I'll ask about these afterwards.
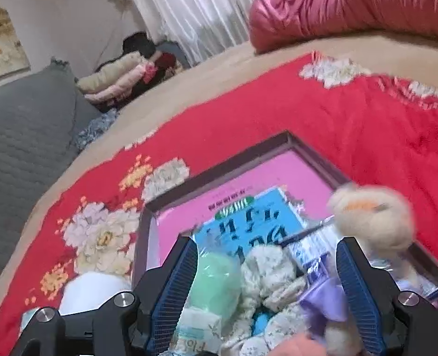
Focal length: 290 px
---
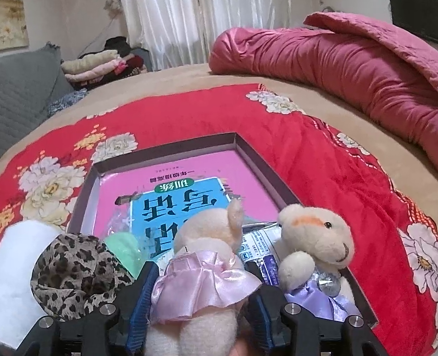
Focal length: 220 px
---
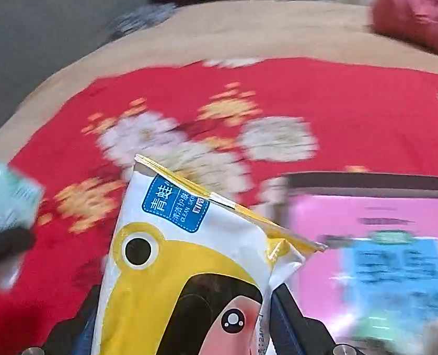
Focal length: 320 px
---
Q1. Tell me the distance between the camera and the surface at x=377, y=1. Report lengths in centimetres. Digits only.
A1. 91.4

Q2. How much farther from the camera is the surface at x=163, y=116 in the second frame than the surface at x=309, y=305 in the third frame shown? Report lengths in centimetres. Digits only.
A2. 27.3

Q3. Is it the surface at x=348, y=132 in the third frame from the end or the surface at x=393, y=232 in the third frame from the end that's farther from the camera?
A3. surface at x=348, y=132 in the third frame from the end

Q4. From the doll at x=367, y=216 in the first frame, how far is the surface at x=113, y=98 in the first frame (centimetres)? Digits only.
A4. 203.7

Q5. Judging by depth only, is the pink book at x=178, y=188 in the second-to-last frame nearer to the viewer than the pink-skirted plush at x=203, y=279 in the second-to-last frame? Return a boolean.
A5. false

